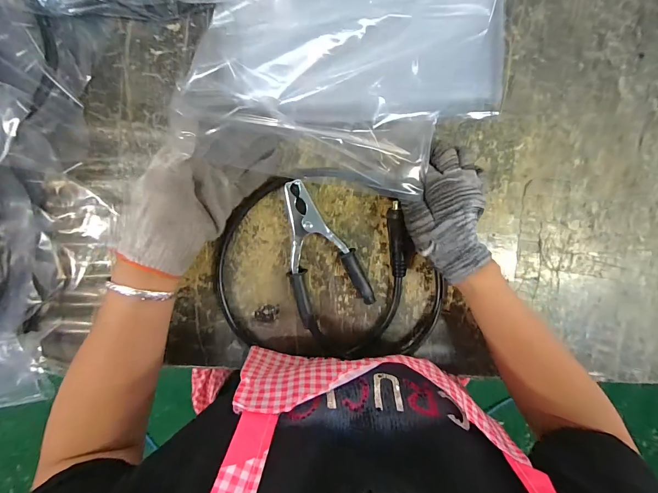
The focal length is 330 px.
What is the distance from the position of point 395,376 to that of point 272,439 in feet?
0.38

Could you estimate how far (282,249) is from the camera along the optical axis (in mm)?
347

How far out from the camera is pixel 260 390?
27.1cm

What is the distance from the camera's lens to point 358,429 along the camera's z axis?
24.2 cm

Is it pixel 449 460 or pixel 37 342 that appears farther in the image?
pixel 37 342

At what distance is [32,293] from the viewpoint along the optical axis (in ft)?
1.02

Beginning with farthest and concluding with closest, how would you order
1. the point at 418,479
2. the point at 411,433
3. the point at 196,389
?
the point at 196,389
the point at 411,433
the point at 418,479

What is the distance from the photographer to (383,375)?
0.29 meters

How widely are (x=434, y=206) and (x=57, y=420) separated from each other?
371 mm

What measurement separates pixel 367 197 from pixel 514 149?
0.17 metres

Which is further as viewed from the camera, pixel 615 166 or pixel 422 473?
pixel 615 166

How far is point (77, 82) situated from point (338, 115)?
0.25 meters

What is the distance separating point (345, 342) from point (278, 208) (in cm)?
16.4

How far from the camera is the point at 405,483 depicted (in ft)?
0.68

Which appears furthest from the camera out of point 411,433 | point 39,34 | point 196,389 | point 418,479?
point 196,389

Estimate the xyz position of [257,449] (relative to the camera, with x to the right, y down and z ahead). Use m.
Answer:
(-0.048, 0.137, 0.220)

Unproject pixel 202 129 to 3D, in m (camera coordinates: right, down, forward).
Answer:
(-0.106, -0.098, 0.274)

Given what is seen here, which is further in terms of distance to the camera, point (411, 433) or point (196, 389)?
point (196, 389)

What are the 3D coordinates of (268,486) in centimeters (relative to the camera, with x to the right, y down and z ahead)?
(-3.8, 15.0, 20.5)

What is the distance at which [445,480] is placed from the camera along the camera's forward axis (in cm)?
21.1

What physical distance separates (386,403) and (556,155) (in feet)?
1.03

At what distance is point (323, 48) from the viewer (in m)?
0.28

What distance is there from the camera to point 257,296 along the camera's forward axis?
0.35 metres
